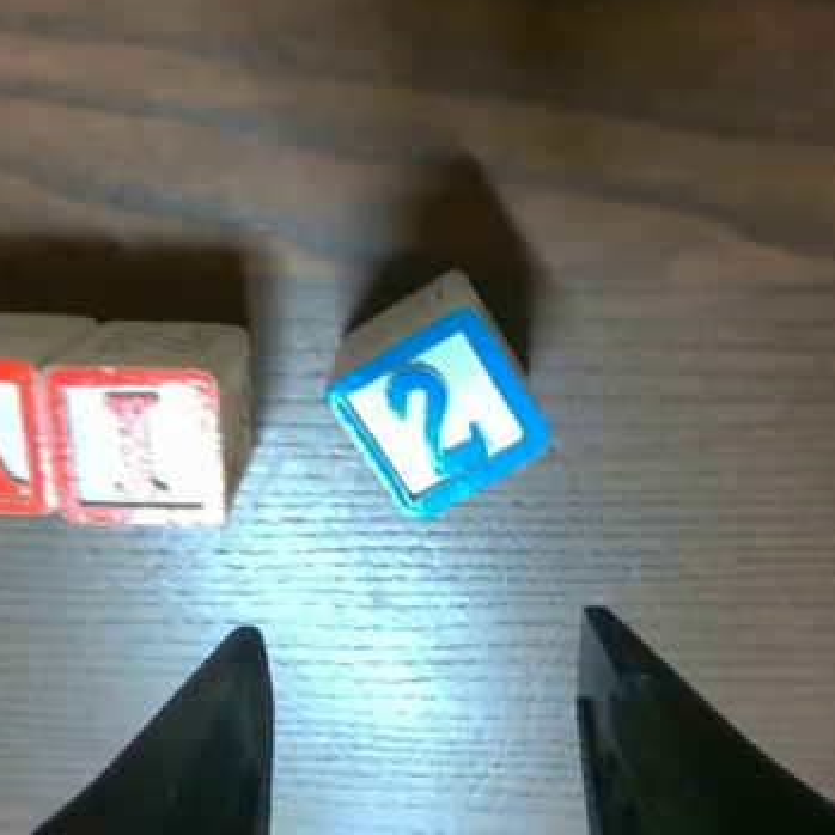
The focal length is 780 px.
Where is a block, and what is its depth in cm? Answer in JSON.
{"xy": [429, 400], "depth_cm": 12.7}
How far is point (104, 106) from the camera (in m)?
0.144
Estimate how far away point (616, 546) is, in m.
0.175
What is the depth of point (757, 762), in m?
0.061
